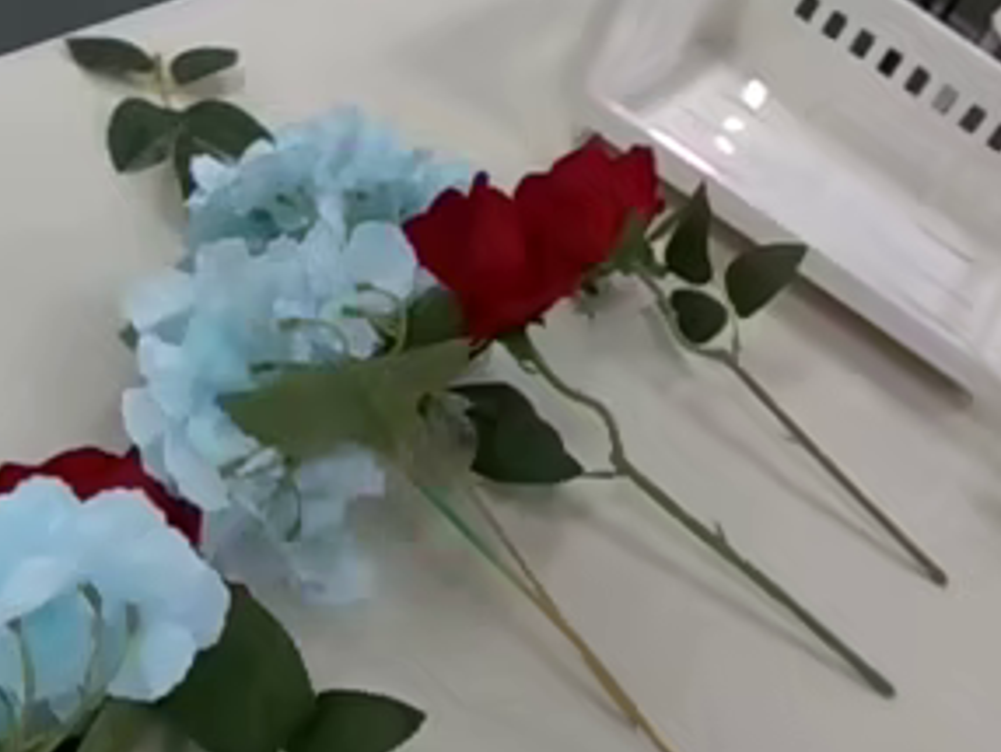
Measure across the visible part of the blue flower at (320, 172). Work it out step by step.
Real size: about 10.6 cm
Edge pixels: (194, 192), (433, 156)
Size in the image = sqrt((433 - 194)^2 + (192 - 156)^2) = 242 px
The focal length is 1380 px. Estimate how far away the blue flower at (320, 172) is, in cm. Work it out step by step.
Distance from the camera = focal length * real size / size in the image = 1380 * 10.6 / 242 = 60.4 cm
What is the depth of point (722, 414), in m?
0.751
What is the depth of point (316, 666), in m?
0.522
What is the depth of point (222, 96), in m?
0.747
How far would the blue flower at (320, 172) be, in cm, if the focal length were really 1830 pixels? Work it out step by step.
Distance from the camera = focal length * real size / size in the image = 1830 * 10.6 / 242 = 80.2 cm
